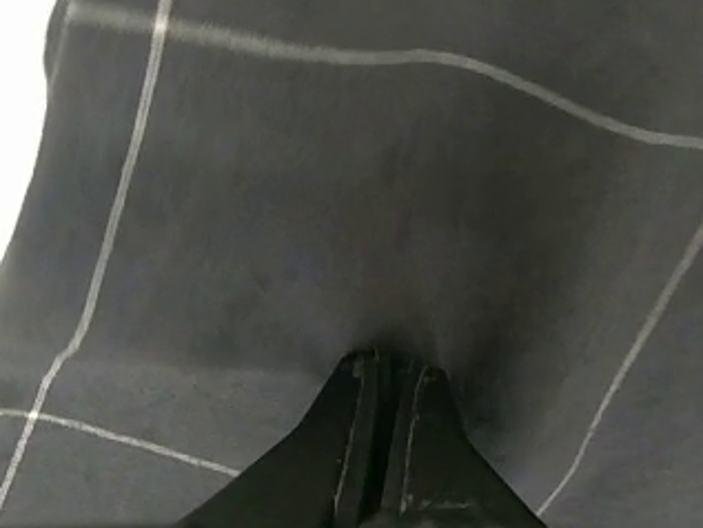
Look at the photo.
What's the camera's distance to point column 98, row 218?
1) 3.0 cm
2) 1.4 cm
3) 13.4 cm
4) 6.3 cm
3) 13.4 cm
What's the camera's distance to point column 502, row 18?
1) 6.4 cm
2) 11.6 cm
2) 11.6 cm
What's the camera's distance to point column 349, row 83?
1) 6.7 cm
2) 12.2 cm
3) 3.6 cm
2) 12.2 cm
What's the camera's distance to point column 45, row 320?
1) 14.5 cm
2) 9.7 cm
1) 14.5 cm
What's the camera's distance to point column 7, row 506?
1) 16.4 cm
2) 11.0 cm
1) 16.4 cm
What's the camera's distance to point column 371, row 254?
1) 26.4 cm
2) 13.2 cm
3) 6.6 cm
2) 13.2 cm
